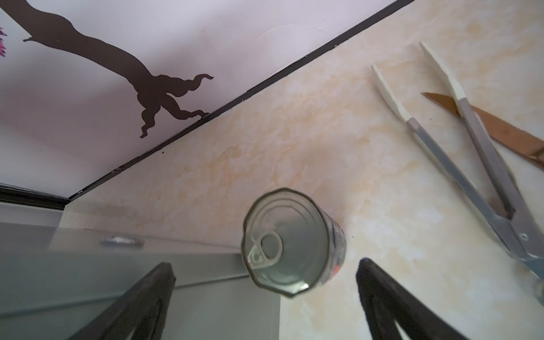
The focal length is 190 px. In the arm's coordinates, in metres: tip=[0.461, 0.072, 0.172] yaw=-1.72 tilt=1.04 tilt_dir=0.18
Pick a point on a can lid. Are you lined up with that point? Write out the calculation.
Can lid: at (286, 235)
Going straight down, the gripper lands at: (298, 269)
Gap right in the image ~ -0.007 m
Gap up in the image ~ 0.022 m
Image right, in the arm's axes = (cos(yaw), sin(yaw)) = (cos(-1.72), sin(-1.72)) = (-0.149, -0.989)
Image up, in the arm's axes = (-sin(yaw), cos(yaw)) = (0.989, -0.149)
Move = gap right * image right + gap up * image up = -0.007 * (-0.149, -0.989) + 0.022 * (0.989, -0.149) = (0.023, 0.004) m
Goal = tip + move = (0.461, 0.072) + (0.023, 0.004) = (0.484, 0.076) m
Length of the move = sqrt(0.023**2 + 0.004**2) = 0.023 m
Lined up (within 0.02 m)? 0.023 >= 0.02, so no
